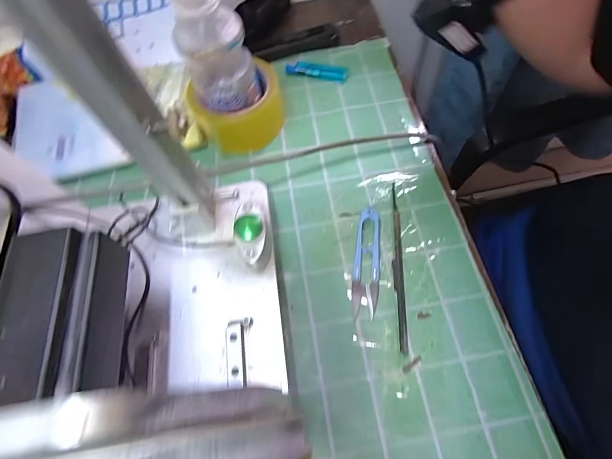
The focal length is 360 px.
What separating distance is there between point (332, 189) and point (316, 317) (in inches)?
5.14

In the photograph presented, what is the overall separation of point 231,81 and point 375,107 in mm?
168

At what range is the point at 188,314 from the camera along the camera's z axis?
0.308 m

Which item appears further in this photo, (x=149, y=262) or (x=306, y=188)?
(x=306, y=188)

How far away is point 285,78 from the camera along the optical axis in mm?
442

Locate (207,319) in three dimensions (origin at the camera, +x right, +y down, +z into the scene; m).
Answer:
(-0.082, 0.075, 0.307)

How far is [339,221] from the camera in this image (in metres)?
0.351

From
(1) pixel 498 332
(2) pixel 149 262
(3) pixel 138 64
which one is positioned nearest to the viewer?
(1) pixel 498 332

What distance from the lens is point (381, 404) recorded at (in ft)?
0.919

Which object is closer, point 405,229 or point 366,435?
point 366,435

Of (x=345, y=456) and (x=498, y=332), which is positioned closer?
(x=345, y=456)

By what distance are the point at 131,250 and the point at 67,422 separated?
10.15 inches

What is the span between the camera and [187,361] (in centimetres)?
28.6

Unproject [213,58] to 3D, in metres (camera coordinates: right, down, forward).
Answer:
(-0.082, -0.153, 0.317)

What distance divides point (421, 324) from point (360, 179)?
15.6cm

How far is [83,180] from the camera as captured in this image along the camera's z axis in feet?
1.337

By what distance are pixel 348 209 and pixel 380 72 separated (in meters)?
0.199

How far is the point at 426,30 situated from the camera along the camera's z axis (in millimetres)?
282

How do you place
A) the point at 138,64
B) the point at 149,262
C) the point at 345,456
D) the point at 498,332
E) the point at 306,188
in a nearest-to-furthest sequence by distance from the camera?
the point at 345,456, the point at 498,332, the point at 149,262, the point at 306,188, the point at 138,64

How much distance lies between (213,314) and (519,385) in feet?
0.833

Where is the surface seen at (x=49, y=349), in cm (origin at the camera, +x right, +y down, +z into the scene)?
(-13.4, 6.3, 19.8)

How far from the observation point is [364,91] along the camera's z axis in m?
0.423

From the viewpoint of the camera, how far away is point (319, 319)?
12.34 inches
